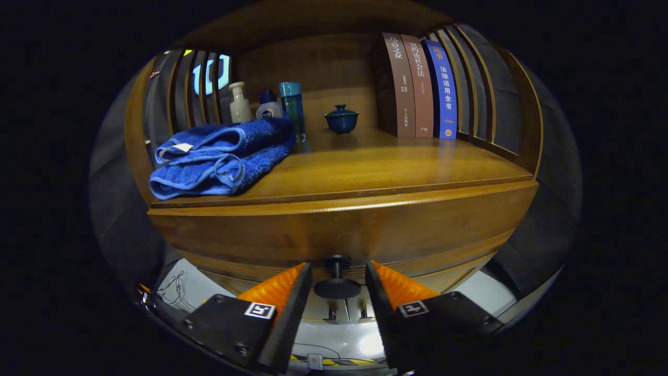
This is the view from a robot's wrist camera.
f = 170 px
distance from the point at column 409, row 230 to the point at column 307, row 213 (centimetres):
7.5
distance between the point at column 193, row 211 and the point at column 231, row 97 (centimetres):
30.0
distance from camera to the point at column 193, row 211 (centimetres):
11.6
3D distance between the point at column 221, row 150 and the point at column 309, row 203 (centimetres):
11.1
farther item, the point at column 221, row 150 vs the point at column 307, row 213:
point at column 221, row 150
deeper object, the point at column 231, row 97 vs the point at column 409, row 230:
point at column 231, row 97
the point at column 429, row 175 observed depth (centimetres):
12.9
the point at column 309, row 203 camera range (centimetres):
11.6
